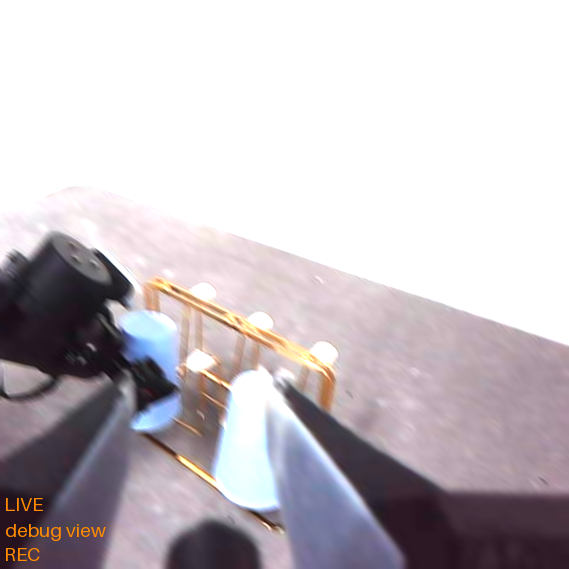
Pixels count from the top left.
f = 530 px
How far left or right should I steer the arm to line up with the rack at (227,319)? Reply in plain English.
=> The lateral offset of the rack at (227,319) from the gripper fingertips is 2.2cm right.
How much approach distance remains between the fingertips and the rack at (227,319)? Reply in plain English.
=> Projected onto the approach axis, the distance from the fingertips to the rack at (227,319) comes to 36.9cm.
